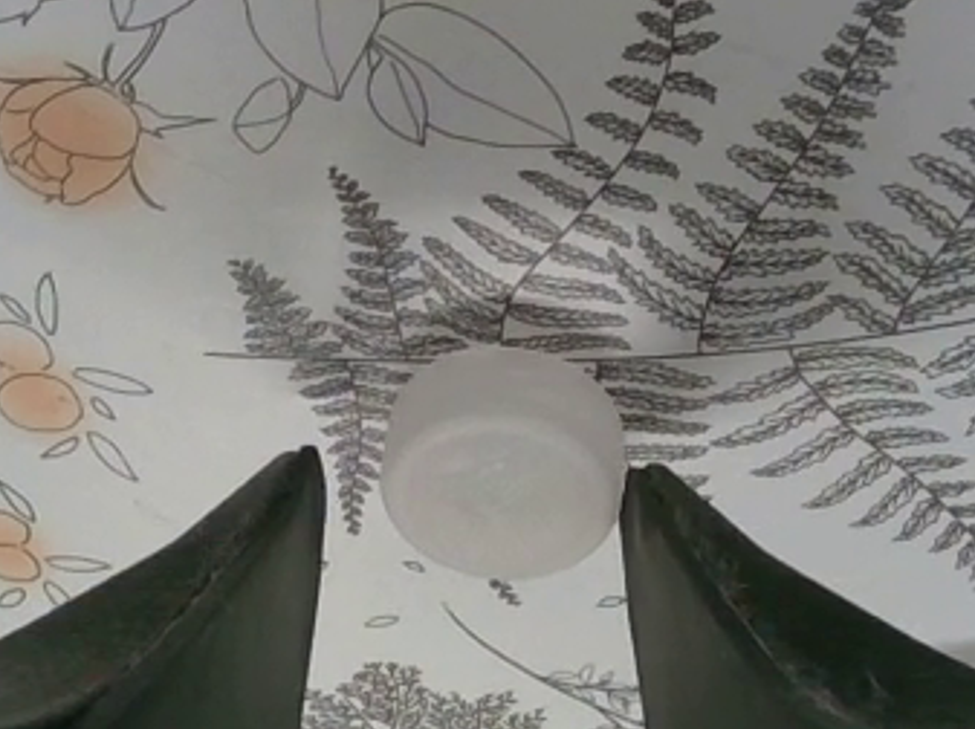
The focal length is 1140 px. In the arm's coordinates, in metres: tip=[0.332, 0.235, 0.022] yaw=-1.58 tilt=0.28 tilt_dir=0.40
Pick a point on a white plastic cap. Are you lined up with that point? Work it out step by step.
White plastic cap: pixel (507, 441)
Going straight down, the gripper lands at: (469, 480)
Gap right in the image: about 0.006 m
Gap up in the image: about 0.013 m
Image right, in the arm's axes = (cos(yaw), sin(yaw)) = (cos(-1.58), sin(-1.58)) = (-0.009, -1.000)
Image up, in the arm's axes = (-sin(yaw), cos(yaw)) = (1.000, -0.009)
Move = gap right * image right + gap up * image up = 0.006 * (-0.009, -1.000) + 0.013 * (1.000, -0.009) = (0.013, -0.006) m
New position = tip + move = (0.332, 0.235) + (0.013, -0.006) = (0.345, 0.229) m
Distance to move = sqrt(0.013^2 + (-0.006)^2) = 0.014 m
Lined up (within 0.02 m)? 0.014 < 0.02, so yes
